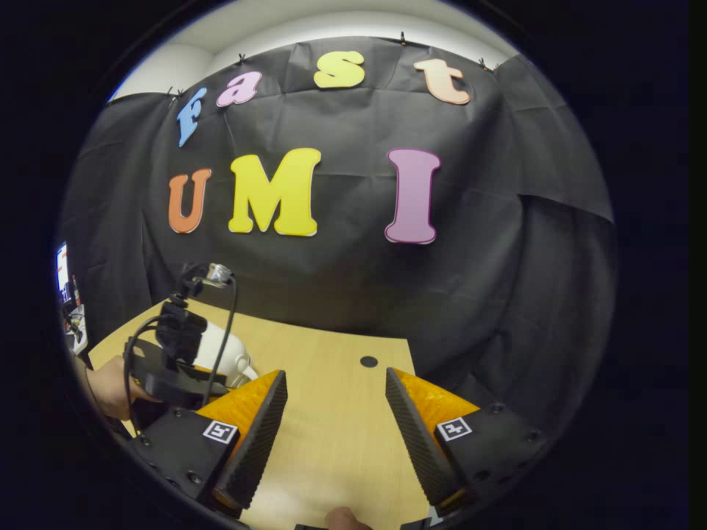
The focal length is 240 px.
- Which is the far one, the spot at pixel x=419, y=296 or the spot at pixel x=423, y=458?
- the spot at pixel x=419, y=296
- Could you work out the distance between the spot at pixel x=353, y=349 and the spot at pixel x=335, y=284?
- approx. 25 cm
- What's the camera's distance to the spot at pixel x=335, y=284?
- approx. 79 cm
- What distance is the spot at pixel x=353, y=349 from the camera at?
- approx. 76 cm
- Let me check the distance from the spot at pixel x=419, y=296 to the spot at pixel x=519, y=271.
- approx. 42 cm
